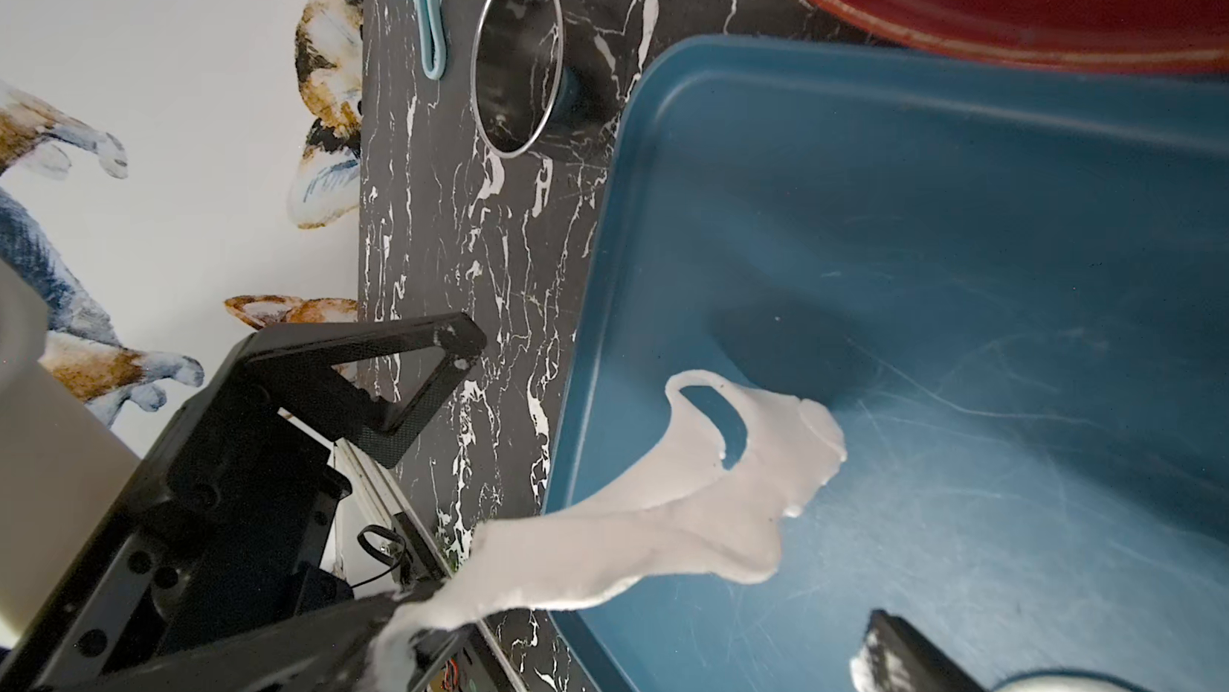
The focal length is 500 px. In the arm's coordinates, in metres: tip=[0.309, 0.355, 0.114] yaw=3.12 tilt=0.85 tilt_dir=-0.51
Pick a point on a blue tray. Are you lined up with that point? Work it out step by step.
Blue tray: pixel (1052, 272)
Spot straight below the gripper: (846, 503)
Gap right in the image ≈ 0.048 m
Gap up in the image ≈ 0.068 m
Image right, in the arm's axes = (cos(yaw), sin(yaw)) = (cos(3.12), sin(3.12)) = (-1.000, 0.022)
Image up, in the arm's axes = (-sin(yaw), cos(yaw)) = (-0.022, -1.000)
Move = gap right * image right + gap up * image up = 0.048 * (-1.000, 0.022) + 0.068 * (-0.022, -1.000) = (-0.049, -0.067) m
Goal = tip + move = (0.309, 0.355) + (-0.049, -0.067) = (0.260, 0.288) m
Length of the move = sqrt((-0.049)^2 + (-0.067)^2) = 0.083 m
Lined up (within 0.02 m)? 0.083 >= 0.02, so no
